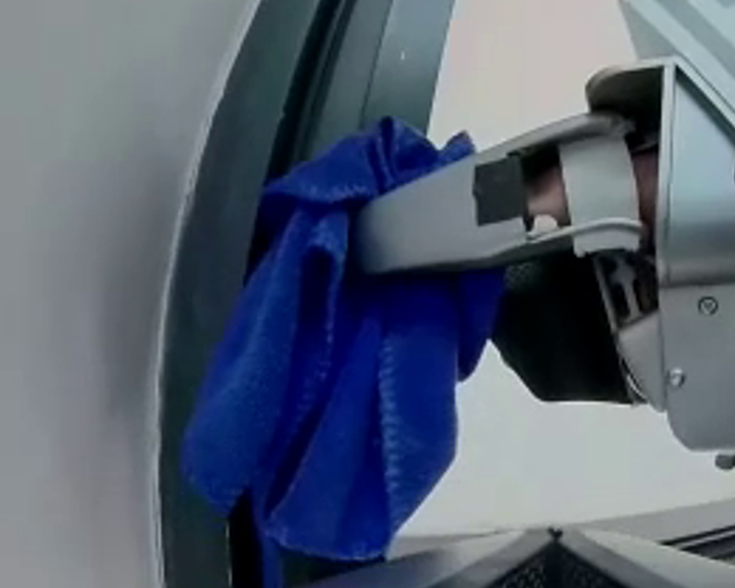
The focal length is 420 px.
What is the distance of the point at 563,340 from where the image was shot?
148 millimetres

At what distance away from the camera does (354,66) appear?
216 millimetres

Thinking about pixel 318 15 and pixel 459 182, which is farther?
pixel 318 15

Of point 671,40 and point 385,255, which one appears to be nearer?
point 671,40

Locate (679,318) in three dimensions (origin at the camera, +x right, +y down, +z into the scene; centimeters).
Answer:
(8.4, 0.6, 9.6)

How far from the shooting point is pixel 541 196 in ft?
0.40

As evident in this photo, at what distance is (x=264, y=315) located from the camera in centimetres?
14.4

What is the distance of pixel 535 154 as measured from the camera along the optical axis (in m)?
0.12

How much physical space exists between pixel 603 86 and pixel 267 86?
0.502 feet

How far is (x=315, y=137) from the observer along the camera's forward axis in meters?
0.21

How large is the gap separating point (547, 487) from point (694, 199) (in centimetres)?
26.9

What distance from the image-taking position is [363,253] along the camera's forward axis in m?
0.16

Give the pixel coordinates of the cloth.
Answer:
[329, 360]

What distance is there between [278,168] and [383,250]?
0.284 feet

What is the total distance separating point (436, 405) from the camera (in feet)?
0.46

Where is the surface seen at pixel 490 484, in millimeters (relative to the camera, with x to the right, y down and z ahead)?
(80, 138, 281)

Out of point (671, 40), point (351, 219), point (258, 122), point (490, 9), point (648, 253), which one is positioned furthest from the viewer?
point (490, 9)

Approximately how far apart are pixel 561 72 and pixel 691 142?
0.29 meters
